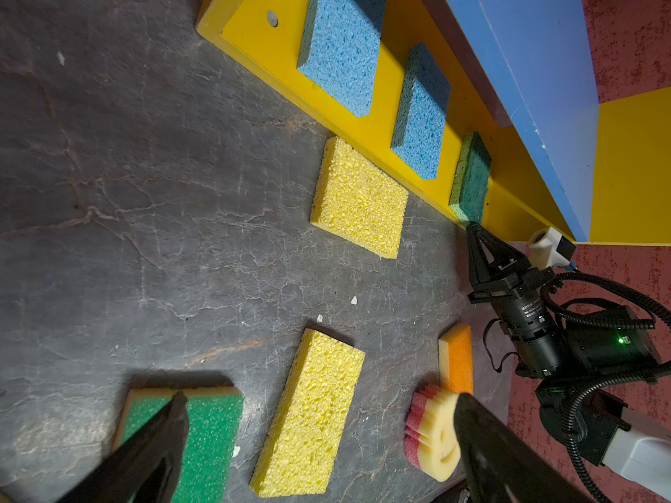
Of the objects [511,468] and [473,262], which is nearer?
[511,468]

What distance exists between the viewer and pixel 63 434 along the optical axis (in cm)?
14.1

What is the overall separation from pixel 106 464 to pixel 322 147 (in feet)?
0.792

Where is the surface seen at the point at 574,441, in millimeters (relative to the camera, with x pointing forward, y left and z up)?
(340, -272, -203)

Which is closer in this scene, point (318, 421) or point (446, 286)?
point (318, 421)

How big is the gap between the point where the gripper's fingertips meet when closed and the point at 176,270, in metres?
0.133

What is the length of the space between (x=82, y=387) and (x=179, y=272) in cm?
7.4

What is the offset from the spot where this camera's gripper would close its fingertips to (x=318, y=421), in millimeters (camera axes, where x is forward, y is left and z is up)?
(153, 9, -89)

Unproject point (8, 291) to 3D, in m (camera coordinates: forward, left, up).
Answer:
(0.126, 0.155, -0.018)

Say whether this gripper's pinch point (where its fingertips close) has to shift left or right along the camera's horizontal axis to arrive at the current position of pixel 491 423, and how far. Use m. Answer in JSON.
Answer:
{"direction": "right", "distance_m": 0.049}

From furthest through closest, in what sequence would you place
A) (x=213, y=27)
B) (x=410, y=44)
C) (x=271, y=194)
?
(x=410, y=44) → (x=271, y=194) → (x=213, y=27)

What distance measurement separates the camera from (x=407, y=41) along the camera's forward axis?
0.320 m

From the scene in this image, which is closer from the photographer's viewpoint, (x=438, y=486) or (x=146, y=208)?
(x=146, y=208)

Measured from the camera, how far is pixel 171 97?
0.171 meters

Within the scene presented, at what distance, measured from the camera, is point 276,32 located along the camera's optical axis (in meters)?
0.207

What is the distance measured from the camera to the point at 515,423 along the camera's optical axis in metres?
0.716

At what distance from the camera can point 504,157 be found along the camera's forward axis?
51.5 centimetres

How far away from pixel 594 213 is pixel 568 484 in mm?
488

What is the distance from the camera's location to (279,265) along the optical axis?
0.758ft

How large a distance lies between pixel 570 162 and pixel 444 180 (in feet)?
0.433

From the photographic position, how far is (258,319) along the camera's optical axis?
219 millimetres

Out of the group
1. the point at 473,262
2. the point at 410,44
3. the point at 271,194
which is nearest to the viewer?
the point at 271,194

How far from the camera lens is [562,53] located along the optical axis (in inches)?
9.87

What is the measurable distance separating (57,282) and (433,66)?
390mm

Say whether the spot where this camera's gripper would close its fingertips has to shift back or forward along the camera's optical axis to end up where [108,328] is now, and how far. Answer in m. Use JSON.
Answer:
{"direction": "forward", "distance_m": 0.059}

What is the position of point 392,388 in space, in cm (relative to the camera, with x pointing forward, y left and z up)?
(34.9, -6.8, -15.6)

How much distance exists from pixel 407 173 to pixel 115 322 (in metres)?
0.303
